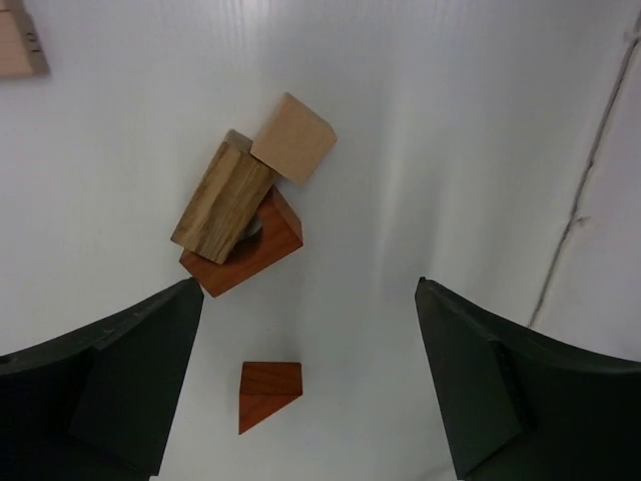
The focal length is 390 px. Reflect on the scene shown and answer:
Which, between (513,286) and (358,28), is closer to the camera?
(358,28)

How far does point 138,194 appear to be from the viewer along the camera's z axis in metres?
0.215

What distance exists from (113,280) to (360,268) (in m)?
0.152

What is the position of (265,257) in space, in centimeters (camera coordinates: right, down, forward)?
(-3.1, 0.8, 20.7)

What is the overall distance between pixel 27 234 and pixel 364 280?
19.9cm

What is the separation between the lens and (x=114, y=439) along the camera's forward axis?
8.9 centimetres

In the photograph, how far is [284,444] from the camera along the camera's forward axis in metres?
0.323

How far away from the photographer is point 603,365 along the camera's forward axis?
0.067m

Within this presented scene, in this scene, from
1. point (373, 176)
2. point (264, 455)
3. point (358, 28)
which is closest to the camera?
point (358, 28)

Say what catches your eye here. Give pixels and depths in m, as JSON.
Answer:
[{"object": "reddish-brown wedge", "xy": [268, 392], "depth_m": 0.258}, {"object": "tan bar", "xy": [220, 200], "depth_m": 0.190}, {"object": "reddish-brown arch block", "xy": [263, 255], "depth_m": 0.206}, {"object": "pale cube", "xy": [292, 137], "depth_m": 0.179}]

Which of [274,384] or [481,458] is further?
[274,384]

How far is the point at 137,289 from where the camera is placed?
0.243 metres

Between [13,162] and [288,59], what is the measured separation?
0.501 ft

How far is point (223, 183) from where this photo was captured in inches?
7.32

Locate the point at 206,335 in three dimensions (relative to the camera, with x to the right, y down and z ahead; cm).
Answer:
(-7.9, 6.3, 26.3)

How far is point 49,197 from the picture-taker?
21.2 centimetres

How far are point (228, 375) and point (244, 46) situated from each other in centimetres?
21.5

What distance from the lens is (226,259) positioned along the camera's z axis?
0.689 ft
